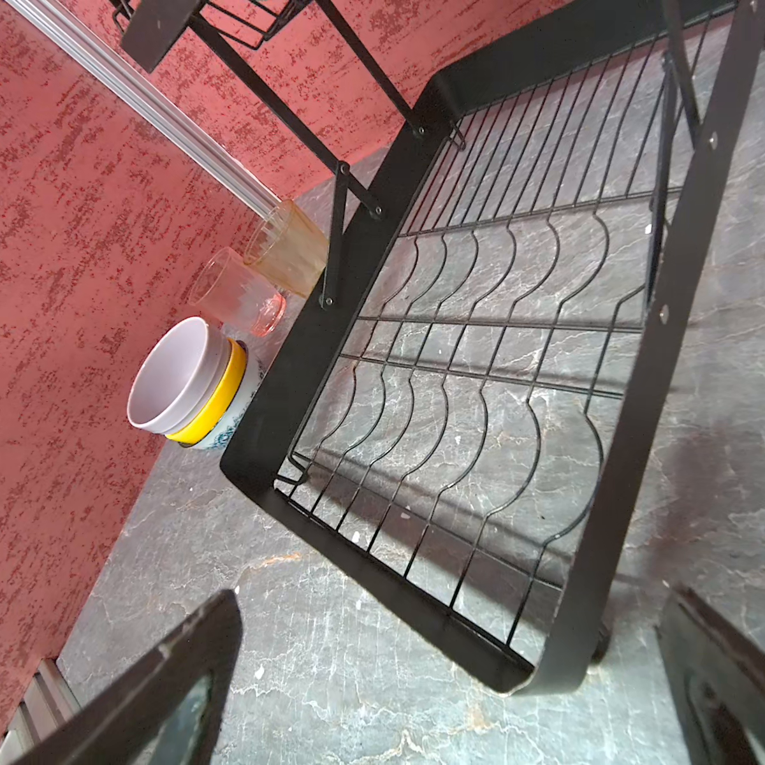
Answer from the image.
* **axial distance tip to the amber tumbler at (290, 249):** 15.4 inches
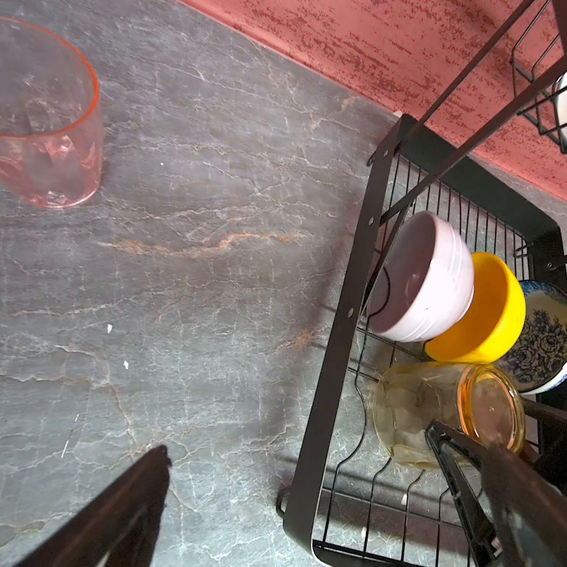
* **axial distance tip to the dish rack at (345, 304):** 7.3 inches
